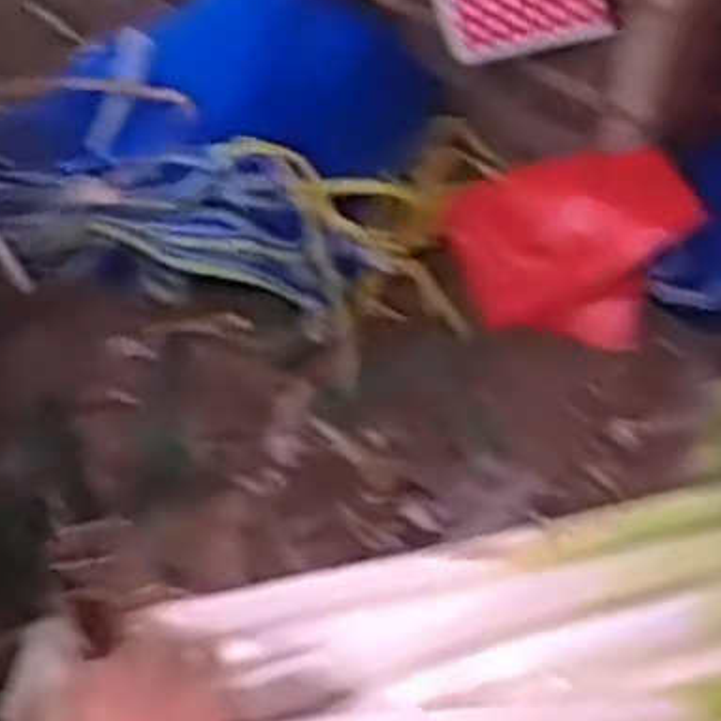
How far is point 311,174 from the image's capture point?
1.13 meters

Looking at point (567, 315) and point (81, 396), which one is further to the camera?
point (567, 315)

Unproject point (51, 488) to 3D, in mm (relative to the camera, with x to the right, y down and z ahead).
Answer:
(-275, 113, 1104)

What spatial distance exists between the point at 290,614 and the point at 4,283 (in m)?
0.60

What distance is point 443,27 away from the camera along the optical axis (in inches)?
49.02

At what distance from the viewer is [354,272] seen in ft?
3.75

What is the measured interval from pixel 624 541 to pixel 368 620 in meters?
0.14

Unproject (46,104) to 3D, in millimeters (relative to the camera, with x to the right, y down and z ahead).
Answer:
(-341, -277, 1306)

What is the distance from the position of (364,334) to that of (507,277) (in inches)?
8.50

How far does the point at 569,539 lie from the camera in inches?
26.89

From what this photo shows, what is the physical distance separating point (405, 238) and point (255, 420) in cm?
21.6

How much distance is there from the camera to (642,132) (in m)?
1.24

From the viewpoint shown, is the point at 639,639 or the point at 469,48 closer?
the point at 639,639

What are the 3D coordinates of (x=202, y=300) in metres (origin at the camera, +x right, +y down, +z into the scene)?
(-0.148, -0.056, 1.153)

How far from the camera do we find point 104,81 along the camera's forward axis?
129.6 centimetres

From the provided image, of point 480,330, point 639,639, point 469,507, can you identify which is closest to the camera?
point 639,639

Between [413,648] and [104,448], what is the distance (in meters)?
0.48

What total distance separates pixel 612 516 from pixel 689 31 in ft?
2.10

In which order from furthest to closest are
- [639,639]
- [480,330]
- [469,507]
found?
[480,330] → [469,507] → [639,639]

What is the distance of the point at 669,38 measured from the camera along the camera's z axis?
1.17 meters

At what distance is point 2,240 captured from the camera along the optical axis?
119.9 cm

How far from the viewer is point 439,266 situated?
3.804ft

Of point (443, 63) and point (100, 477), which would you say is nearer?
point (100, 477)
